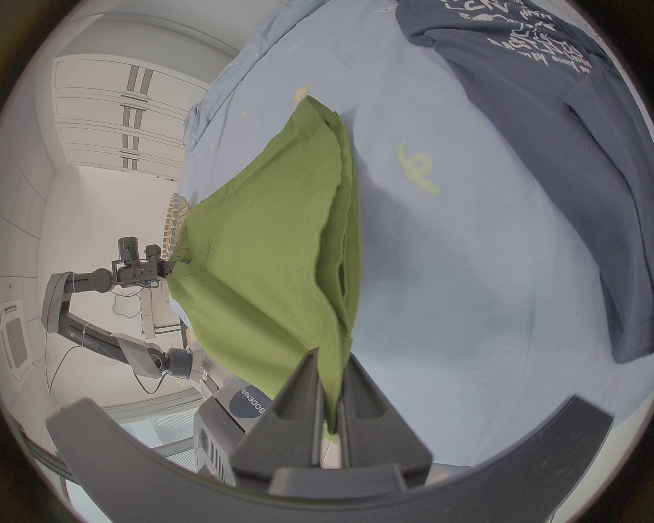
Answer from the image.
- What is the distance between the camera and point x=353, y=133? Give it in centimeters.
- approximately 13.5 centimetres
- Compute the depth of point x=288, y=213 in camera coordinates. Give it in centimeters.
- approximately 17.2 centimetres
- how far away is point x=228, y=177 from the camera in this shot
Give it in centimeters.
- approximately 28.5 centimetres
